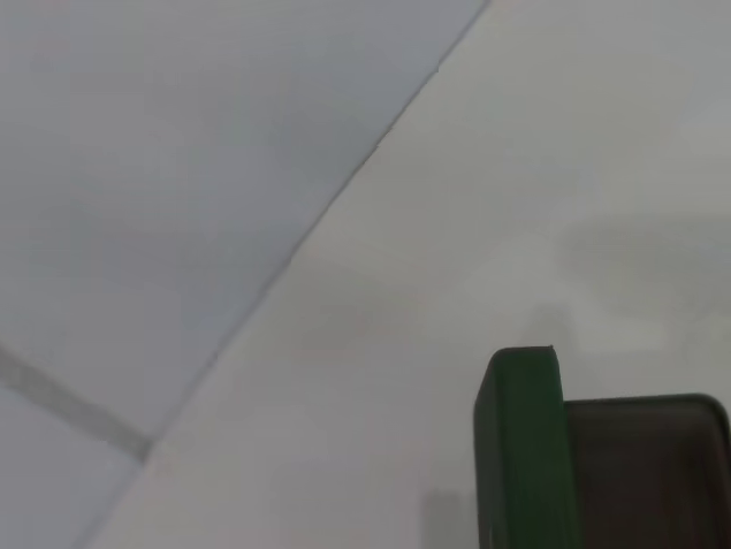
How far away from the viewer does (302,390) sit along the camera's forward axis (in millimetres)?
415

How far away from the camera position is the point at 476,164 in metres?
0.460

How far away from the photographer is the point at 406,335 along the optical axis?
410 mm

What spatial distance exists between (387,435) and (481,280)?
0.106 metres

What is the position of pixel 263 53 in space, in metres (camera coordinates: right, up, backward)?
(-0.054, 0.118, -0.374)

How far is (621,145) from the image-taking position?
1.409 ft

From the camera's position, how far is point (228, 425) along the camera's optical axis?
41.9cm

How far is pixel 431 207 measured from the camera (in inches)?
17.87

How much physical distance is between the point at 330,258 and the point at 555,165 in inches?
6.02

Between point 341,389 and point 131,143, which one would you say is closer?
point 131,143

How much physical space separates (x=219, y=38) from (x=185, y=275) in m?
0.129

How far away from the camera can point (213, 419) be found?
42.5cm

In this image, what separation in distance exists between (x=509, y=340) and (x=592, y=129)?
0.153m

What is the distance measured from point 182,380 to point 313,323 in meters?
0.085

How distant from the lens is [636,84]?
0.450 meters

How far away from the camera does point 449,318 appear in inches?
16.01

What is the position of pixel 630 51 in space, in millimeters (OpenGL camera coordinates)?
(173, 146, -465)

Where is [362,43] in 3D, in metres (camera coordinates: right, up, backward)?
(-0.002, 0.141, -0.430)

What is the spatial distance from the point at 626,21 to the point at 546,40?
53mm

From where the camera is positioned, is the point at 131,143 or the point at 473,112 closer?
the point at 131,143

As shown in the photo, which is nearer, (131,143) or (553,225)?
(131,143)
